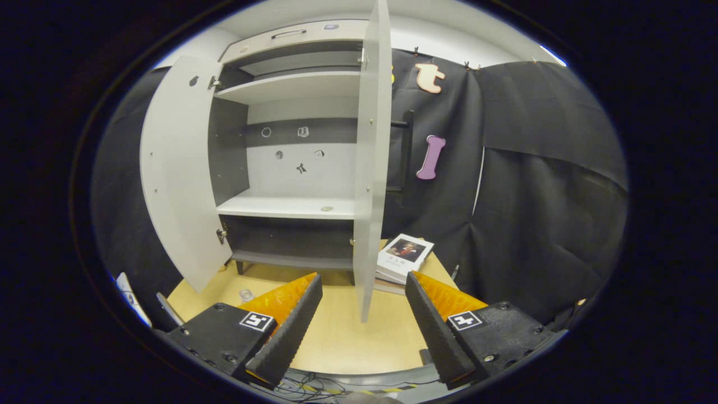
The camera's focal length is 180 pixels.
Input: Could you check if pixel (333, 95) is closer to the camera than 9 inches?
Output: No.
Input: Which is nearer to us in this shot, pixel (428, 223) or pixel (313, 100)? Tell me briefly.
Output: Depth-wise, of pixel (428, 223) and pixel (313, 100), the nearer is pixel (313, 100).
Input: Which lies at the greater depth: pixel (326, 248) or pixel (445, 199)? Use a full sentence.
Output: Checking pixel (326, 248) against pixel (445, 199), the farther from the camera turns out to be pixel (445, 199).
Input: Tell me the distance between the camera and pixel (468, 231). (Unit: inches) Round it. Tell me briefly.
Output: The scene depth at pixel (468, 231) is 44 inches.
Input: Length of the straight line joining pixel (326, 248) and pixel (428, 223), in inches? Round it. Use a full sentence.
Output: The actual distance between pixel (326, 248) and pixel (428, 223) is close to 29 inches.
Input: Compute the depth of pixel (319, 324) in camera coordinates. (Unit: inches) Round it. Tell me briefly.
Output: The range from the camera to pixel (319, 324) is 17 inches.
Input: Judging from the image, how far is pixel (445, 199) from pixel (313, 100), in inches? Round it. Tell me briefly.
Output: The estimated distance from pixel (313, 100) to pixel (445, 199) is 38 inches.
